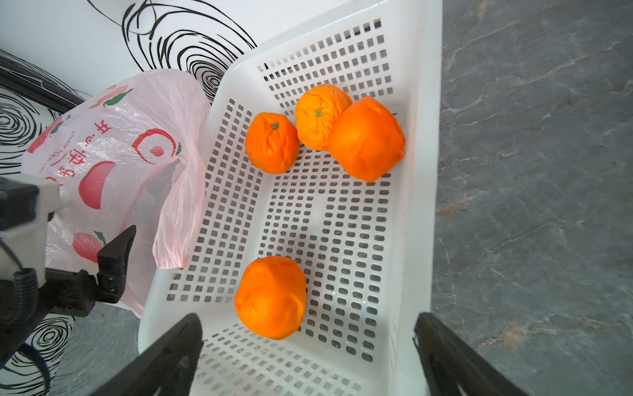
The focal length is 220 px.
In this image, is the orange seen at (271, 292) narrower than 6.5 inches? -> yes
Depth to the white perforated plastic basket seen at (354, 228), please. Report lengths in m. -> 0.255 metres
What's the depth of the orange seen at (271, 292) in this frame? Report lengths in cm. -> 20.6 centimetres
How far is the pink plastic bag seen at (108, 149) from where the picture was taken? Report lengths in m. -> 0.283 metres
